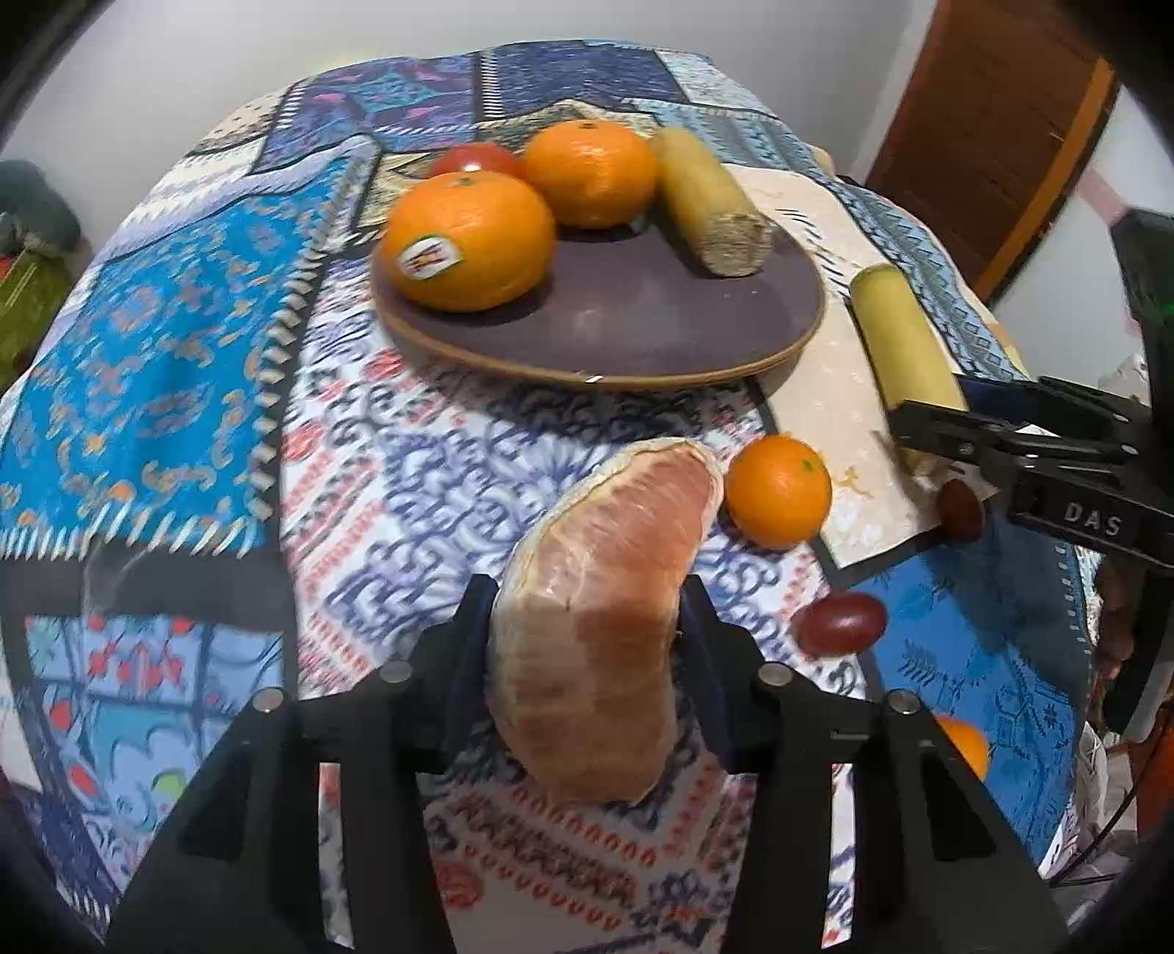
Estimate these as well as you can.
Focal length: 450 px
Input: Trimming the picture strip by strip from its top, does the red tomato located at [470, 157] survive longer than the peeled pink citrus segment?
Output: No.
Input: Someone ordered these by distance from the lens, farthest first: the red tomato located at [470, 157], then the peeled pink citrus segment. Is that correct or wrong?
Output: Correct.
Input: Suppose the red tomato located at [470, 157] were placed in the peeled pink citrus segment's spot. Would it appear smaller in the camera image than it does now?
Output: No.
